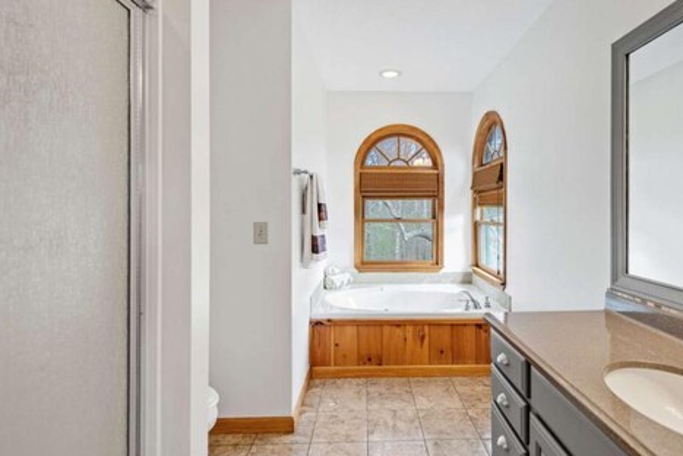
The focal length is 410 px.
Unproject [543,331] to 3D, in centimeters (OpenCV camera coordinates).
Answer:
(75, 38, 145)

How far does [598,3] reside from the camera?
1.79m

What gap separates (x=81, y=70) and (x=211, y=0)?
171 centimetres

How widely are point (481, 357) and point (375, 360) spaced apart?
84cm

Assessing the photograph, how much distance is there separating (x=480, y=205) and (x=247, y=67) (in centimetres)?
257

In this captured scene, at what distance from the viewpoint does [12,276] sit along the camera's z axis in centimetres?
81

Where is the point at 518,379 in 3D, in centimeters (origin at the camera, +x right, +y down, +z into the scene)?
(61, 52, 135)

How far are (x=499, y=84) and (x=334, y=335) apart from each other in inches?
96.2

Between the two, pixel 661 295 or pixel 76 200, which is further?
pixel 661 295

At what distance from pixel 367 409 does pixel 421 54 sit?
2.64 metres

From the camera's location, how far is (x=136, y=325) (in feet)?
3.90

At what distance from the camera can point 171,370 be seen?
1240mm

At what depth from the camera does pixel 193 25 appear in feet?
4.11

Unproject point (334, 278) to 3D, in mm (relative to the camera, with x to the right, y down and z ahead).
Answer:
(-52, 484, 3960)

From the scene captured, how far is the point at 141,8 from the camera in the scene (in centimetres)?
118

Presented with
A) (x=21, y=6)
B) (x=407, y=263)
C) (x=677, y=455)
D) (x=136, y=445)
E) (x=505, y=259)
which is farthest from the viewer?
(x=407, y=263)

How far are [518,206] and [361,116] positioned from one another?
1993 mm

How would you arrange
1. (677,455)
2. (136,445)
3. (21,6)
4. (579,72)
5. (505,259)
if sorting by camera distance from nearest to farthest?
(677,455), (21,6), (136,445), (579,72), (505,259)

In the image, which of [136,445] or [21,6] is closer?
[21,6]

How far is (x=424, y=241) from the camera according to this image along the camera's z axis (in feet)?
14.1

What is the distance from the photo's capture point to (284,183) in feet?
7.93

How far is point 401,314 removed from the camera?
3188 mm
